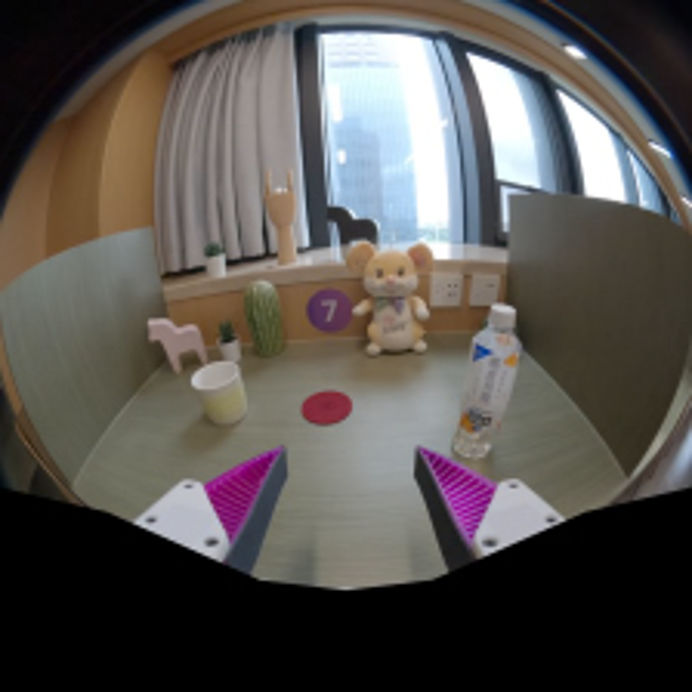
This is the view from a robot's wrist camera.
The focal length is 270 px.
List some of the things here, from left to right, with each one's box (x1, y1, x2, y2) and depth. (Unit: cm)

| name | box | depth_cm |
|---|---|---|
| pink horse figurine | [148, 318, 207, 374] | 58.7 |
| pale yellow cup | [192, 361, 247, 426] | 39.9 |
| small potted plant | [204, 241, 226, 278] | 63.5 |
| small potted plant | [216, 321, 241, 361] | 63.7 |
| green cactus | [219, 321, 235, 343] | 62.2 |
| green cactus | [244, 281, 284, 358] | 59.8 |
| wooden hand model | [266, 170, 297, 266] | 65.5 |
| red round coaster | [303, 392, 352, 426] | 46.6 |
| purple round sticker | [306, 290, 352, 331] | 69.3 |
| mouse plush toy | [346, 241, 432, 355] | 55.5 |
| white power socket | [429, 272, 463, 306] | 65.9 |
| clear plastic bottle | [451, 303, 522, 457] | 26.5 |
| white power socket | [470, 275, 500, 306] | 65.7 |

